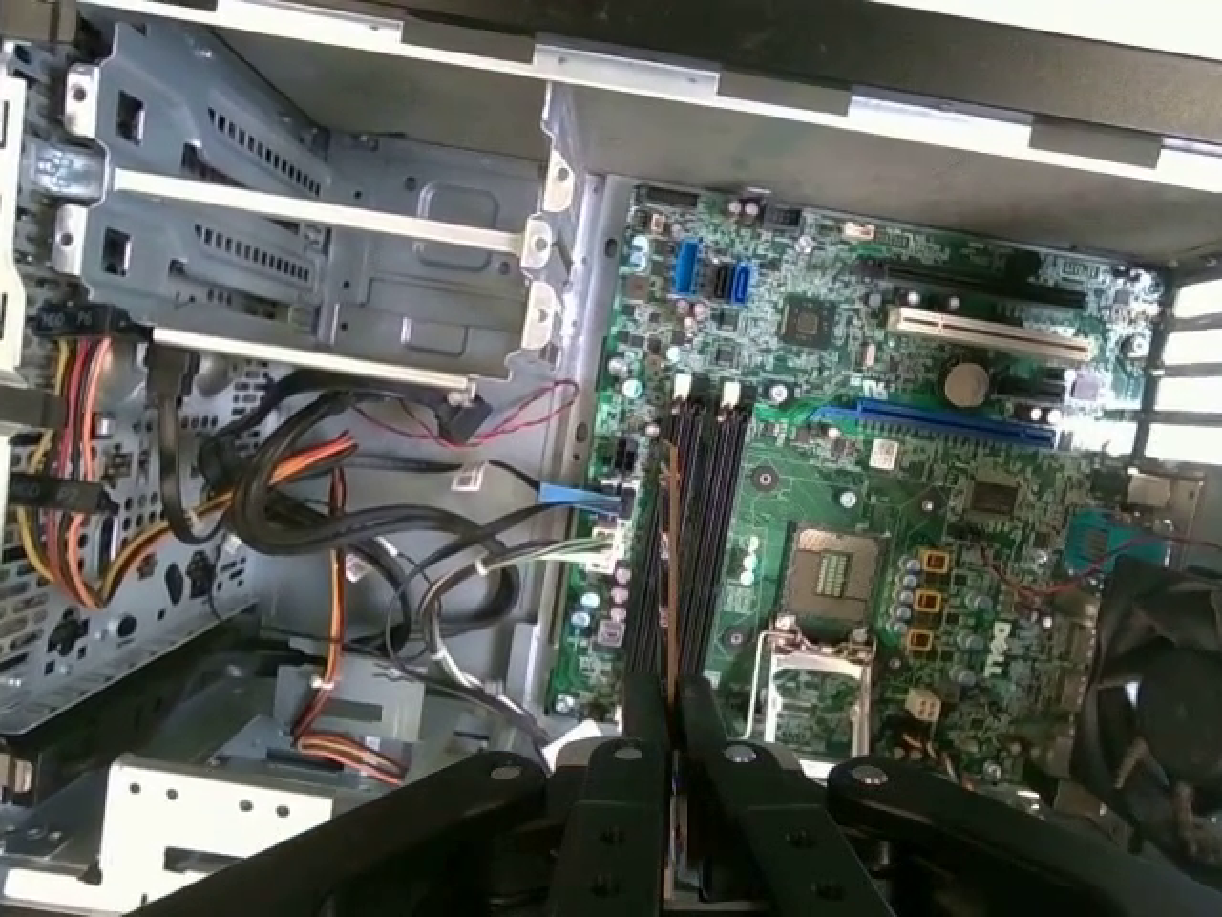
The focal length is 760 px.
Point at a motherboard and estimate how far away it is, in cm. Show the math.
Pixel: (884, 409)
Endpoints: (595, 451), (1165, 552)
Size in the image = √((1165 - 595)² + (552 - 451)²) = 579 px
True size ≈ 23.5 cm
Distance from the camera = focal length · true size / size in the image = 760 · 23.5 / 579 = 30.8 cm
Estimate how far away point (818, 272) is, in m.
0.331
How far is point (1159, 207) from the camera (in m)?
0.269
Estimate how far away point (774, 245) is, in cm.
32.9
